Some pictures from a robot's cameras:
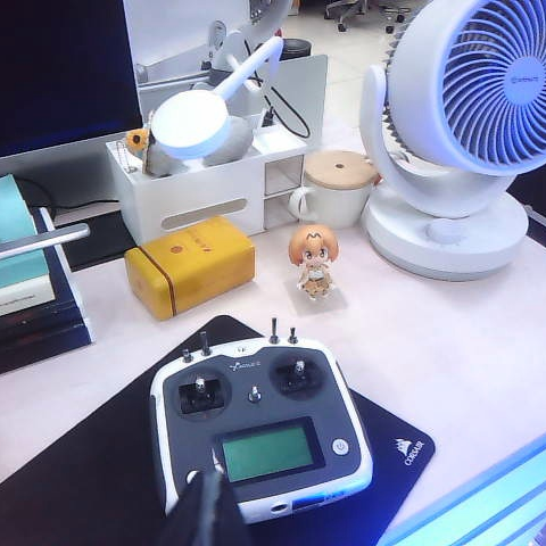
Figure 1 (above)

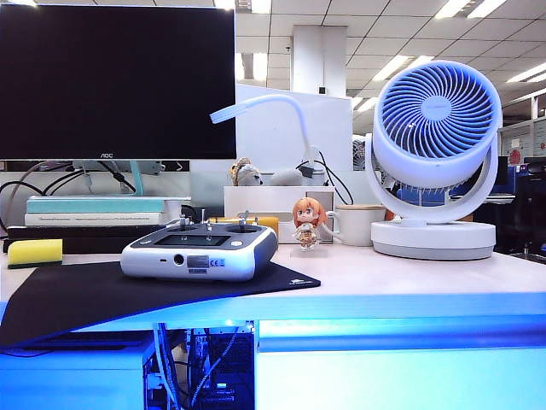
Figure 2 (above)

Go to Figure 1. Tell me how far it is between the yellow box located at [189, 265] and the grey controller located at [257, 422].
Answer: roughly 21.7 centimeters
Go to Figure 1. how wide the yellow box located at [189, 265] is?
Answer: roughly 9.2 centimeters
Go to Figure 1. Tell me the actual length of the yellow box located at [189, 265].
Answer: roughly 15.3 centimeters
